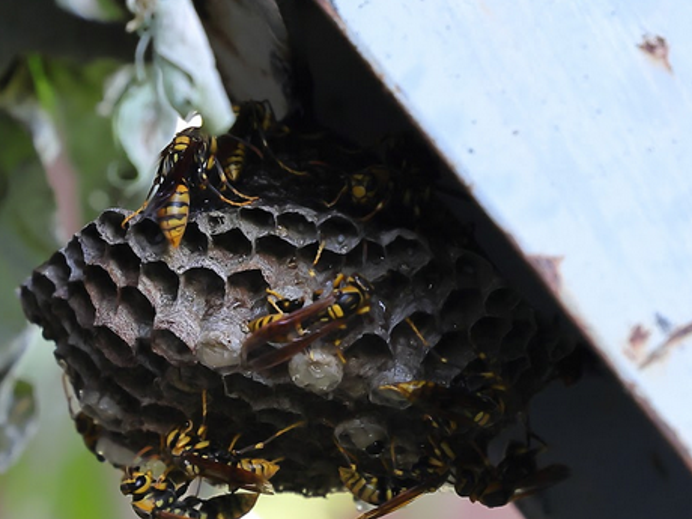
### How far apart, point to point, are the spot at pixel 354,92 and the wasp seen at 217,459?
6.3 centimeters.

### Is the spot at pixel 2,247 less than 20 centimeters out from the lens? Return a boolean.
False

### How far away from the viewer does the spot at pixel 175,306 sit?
21.4 centimeters.

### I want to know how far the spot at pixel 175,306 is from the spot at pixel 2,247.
8.2 centimeters.

